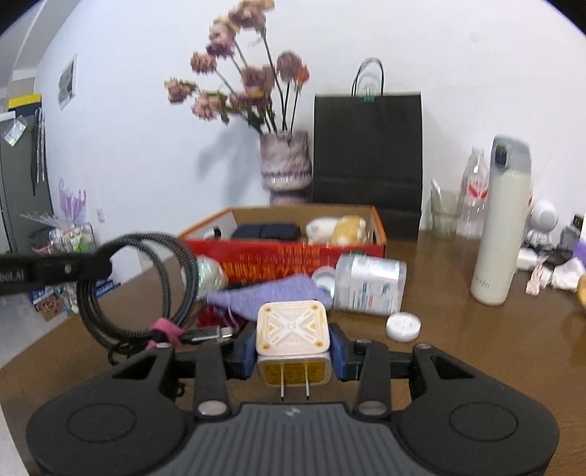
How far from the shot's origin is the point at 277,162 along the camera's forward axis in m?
0.615

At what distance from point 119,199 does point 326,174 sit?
44.42 inches

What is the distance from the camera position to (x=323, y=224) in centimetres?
53.0

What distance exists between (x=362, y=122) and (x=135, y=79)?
1.040 m

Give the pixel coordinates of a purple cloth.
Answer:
(270, 295)

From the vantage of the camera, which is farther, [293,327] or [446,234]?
[446,234]

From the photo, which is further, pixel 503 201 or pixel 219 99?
pixel 219 99

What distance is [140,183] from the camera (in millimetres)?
1047

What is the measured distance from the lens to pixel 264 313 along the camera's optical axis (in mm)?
126

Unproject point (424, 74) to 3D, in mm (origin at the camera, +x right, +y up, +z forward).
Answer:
(314, 456, 485)

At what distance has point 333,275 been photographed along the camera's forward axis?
35.7 centimetres

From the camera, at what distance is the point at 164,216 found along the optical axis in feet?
3.444

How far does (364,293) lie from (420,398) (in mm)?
260

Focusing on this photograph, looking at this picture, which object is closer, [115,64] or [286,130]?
[286,130]

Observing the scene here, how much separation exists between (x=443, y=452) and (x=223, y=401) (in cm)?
5.1

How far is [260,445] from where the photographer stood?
0.145ft

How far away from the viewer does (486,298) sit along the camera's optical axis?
1.033 ft

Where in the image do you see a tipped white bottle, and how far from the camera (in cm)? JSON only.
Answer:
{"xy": [366, 287], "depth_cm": 30.7}

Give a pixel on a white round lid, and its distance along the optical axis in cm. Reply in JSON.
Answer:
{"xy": [402, 326], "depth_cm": 28.5}

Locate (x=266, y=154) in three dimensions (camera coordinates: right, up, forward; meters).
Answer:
(-0.066, 0.264, 0.621)
